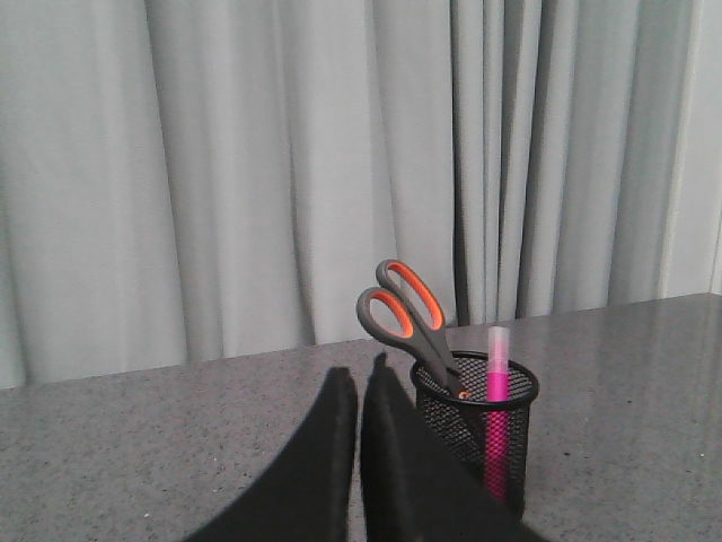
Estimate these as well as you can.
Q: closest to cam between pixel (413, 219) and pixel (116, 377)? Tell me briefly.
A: Checking pixel (413, 219) against pixel (116, 377), the one with less depth is pixel (116, 377).
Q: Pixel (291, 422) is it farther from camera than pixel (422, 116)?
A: No.
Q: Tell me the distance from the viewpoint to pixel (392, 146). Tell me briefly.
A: The range from the camera to pixel (392, 146) is 26.8 inches.
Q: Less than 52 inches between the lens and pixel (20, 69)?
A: Yes.
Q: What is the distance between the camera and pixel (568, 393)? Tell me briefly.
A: The depth of pixel (568, 393) is 23.3 inches.
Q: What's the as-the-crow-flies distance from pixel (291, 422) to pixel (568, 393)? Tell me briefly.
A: The distance separating pixel (291, 422) and pixel (568, 393) is roughly 11.5 inches.
